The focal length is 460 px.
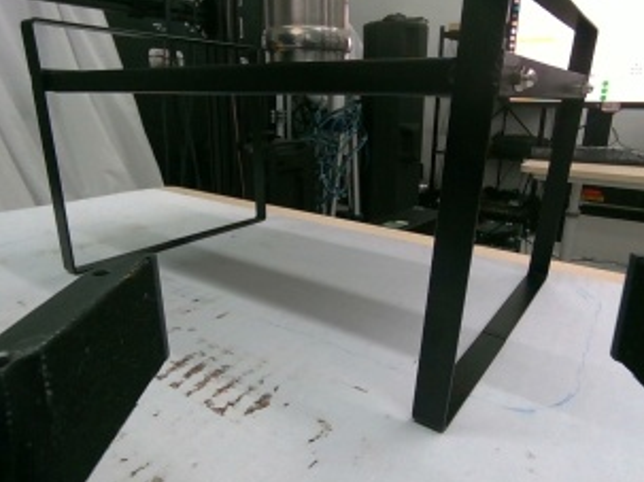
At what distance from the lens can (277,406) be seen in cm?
21.1

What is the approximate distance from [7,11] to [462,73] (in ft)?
6.481

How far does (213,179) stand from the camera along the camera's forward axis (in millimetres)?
1654

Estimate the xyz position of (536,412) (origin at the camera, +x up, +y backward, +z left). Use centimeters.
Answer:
(-7.8, -20.2, -9.7)

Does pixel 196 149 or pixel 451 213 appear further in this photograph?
pixel 196 149

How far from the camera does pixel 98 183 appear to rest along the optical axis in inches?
73.60

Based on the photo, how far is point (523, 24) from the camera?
58.02 inches

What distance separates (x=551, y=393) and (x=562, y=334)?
0.067 metres

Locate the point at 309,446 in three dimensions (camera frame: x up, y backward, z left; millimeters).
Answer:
(-83, -186, 5)

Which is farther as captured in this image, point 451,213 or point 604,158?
point 604,158

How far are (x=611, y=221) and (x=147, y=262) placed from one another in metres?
1.736

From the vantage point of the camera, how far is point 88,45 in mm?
1824

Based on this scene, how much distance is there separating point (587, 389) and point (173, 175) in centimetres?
194.8

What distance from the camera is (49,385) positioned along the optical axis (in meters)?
0.062

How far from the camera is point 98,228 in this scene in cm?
48.7

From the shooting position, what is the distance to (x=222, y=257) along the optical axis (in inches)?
15.85

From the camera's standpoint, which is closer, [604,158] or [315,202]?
[604,158]
